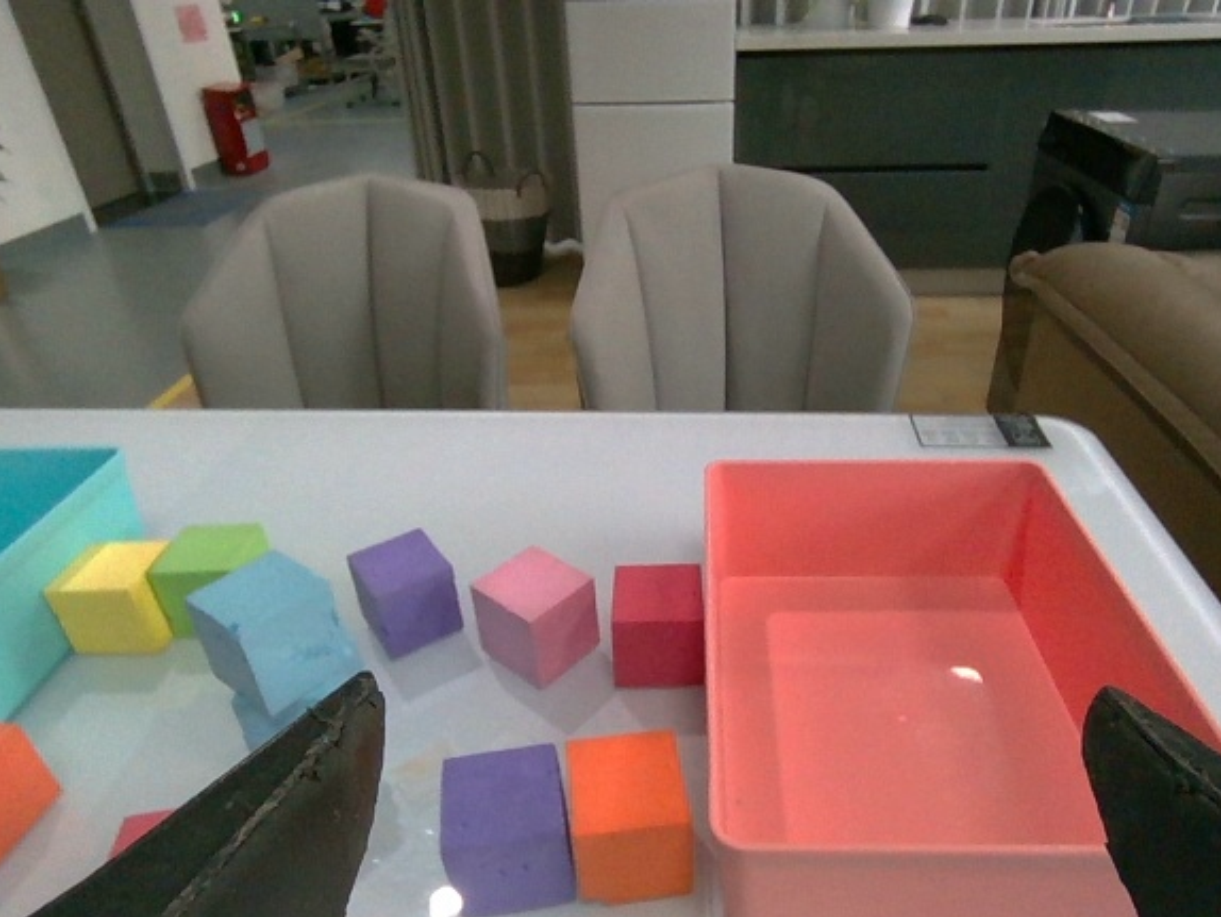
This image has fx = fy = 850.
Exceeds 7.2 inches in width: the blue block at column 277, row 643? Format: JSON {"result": false}
